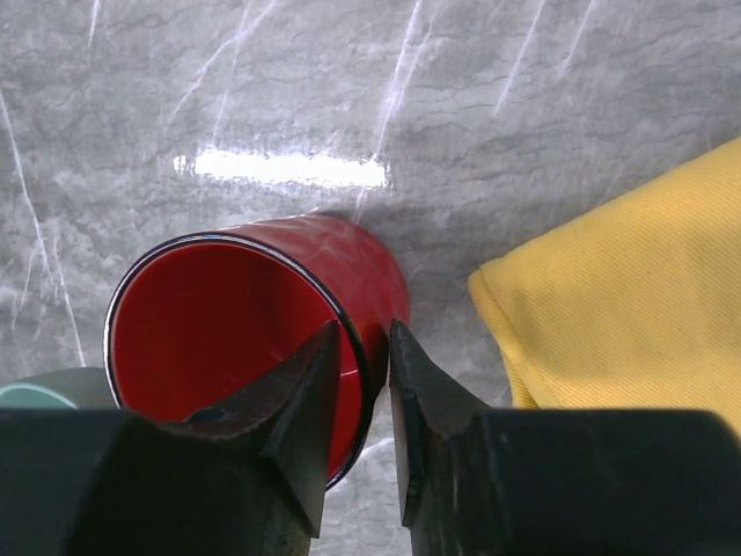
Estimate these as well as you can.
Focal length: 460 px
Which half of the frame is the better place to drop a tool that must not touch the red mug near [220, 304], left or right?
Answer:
Right
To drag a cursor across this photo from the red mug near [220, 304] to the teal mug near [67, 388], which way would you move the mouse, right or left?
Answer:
Left
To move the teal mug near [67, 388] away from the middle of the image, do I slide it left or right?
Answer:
Left
